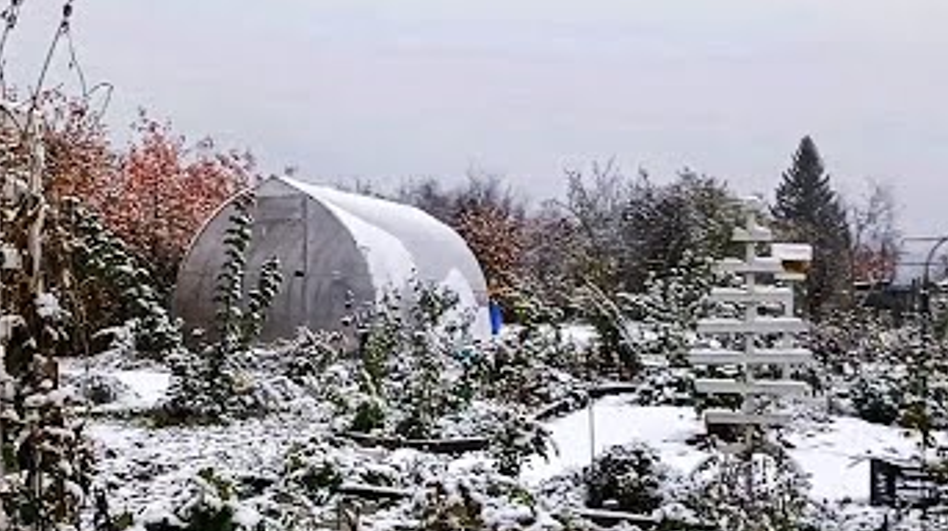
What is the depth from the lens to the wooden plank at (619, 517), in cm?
392.0
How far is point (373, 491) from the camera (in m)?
4.023
